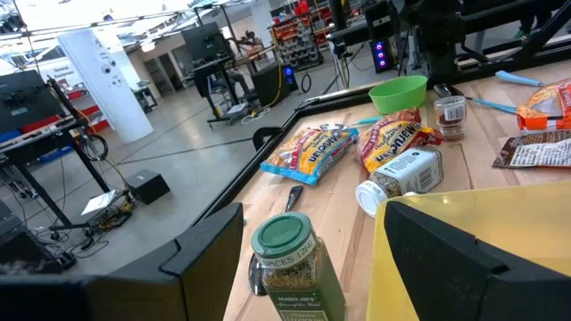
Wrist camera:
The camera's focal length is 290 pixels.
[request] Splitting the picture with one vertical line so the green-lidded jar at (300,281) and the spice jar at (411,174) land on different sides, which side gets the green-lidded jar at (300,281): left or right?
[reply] left
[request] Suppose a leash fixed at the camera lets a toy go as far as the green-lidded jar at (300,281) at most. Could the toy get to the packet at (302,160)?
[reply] no
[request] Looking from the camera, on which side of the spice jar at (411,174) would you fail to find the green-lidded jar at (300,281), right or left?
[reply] right
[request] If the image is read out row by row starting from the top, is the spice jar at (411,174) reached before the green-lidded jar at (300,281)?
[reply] yes
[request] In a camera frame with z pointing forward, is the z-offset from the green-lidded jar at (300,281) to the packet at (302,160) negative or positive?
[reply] positive
